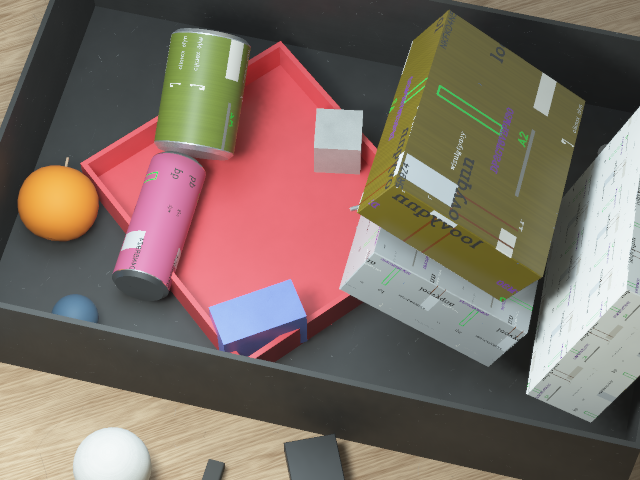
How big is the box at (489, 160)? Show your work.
Physical span ≈ 16.2 cm
Opposite edges: (385, 126), (564, 185)
Span in pixels = sqrt((564 - 385)^2 + (185 - 126)^2) = 188 px
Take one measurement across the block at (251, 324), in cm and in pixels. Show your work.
Physical span ≈ 7.8 cm
Opposite edges: (218, 336), (302, 308)
Span in pixels = sqrt((302 - 218)^2 + (336 - 308)^2) = 89 px
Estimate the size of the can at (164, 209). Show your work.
Physical span ≈ 14.1 cm
Opposite edges: (135, 297), (183, 153)
Span in pixels = sqrt((183 - 135)^2 + (297 - 153)^2) = 152 px
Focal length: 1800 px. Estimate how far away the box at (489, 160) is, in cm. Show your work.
Distance = focal length * physical span / span in pixels = 1800 * 16.2 / 188 = 155.1 cm
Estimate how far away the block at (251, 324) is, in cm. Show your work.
Distance = focal length * physical span / span in pixels = 1800 * 7.8 / 89 = 157.8 cm
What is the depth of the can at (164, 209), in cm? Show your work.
Distance = focal length * physical span / span in pixels = 1800 * 14.1 / 152 = 167.0 cm
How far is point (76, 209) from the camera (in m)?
1.622
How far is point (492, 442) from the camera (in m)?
1.508
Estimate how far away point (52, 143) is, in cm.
172.6
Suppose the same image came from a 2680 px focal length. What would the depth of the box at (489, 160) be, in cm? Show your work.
Distance = focal length * physical span / span in pixels = 2680 * 16.2 / 188 = 230.9 cm
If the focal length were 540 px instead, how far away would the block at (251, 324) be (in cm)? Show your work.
Distance = focal length * physical span / span in pixels = 540 * 7.8 / 89 = 47.3 cm
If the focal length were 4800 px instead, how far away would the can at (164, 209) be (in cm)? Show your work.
Distance = focal length * physical span / span in pixels = 4800 * 14.1 / 152 = 445.3 cm
